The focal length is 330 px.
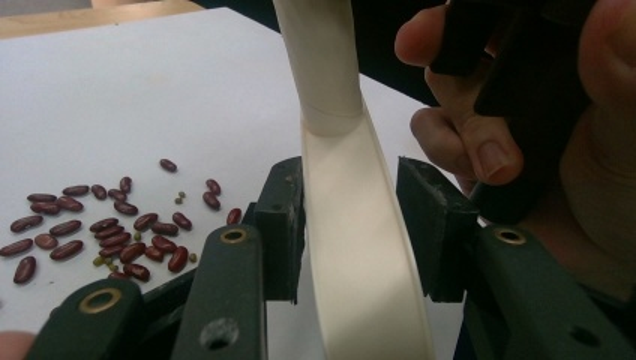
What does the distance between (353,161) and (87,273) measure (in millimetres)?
177

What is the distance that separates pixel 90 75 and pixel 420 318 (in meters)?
0.379

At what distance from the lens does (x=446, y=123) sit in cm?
14.2

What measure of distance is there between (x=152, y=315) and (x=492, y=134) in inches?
4.81

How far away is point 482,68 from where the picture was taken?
126 mm

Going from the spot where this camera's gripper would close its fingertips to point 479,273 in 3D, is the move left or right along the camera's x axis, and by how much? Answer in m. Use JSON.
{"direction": "right", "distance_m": 0.026}

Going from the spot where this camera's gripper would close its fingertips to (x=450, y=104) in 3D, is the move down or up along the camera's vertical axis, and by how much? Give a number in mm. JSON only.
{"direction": "up", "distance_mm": 33}

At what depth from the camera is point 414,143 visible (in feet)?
1.246

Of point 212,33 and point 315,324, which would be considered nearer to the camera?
point 315,324

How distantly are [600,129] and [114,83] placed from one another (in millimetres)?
376

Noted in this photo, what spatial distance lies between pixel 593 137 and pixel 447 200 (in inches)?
2.21

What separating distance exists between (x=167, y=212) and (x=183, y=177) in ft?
0.121

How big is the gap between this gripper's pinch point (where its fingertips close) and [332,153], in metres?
0.013

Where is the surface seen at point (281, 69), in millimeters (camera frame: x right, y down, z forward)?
(-49, -148, 435)

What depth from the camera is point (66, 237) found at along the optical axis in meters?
0.199

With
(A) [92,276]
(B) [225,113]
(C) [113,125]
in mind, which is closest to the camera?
(A) [92,276]

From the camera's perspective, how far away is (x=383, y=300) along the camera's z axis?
7.7 centimetres

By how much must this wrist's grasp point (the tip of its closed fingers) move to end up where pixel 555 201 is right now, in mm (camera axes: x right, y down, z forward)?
(87, 7, 19)

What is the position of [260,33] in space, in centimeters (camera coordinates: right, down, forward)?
(-9.1, -23.0, 51.0)

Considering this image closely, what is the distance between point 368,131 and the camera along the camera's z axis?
0.108 m

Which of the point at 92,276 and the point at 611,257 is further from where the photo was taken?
the point at 92,276

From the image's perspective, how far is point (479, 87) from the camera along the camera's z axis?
125 millimetres

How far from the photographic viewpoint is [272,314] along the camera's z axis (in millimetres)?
196

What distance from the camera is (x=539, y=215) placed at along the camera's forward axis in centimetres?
13.8

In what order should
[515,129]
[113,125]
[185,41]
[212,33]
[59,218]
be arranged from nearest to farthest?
[515,129] → [59,218] → [113,125] → [185,41] → [212,33]

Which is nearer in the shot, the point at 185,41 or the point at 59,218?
the point at 59,218

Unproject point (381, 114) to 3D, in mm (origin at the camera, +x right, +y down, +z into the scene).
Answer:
(80, -83, 411)
